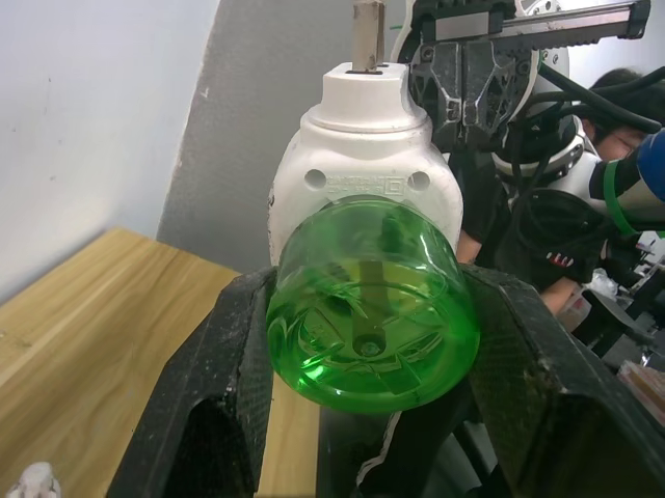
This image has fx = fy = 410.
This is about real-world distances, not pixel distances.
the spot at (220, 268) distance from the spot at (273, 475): 287 mm
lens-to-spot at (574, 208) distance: 280 mm
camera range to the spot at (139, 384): 339 mm
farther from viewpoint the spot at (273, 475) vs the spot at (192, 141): The spot at (192, 141)
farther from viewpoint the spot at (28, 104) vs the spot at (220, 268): The spot at (220, 268)
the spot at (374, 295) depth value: 76 mm
